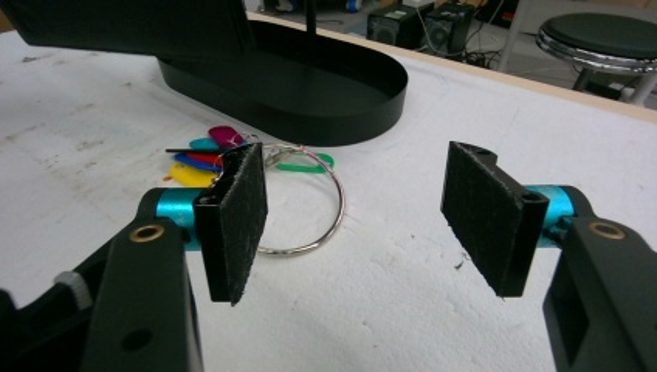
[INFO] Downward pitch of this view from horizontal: 42 degrees
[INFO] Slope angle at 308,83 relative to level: 1 degree
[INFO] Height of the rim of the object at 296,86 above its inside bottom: 28 mm
